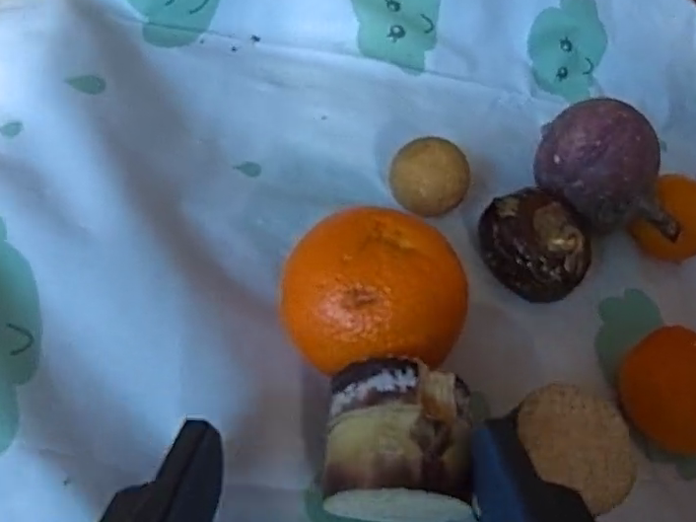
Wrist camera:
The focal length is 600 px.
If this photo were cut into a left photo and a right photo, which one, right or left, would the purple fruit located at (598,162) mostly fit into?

Right

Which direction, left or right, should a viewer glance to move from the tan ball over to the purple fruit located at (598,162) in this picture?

Right

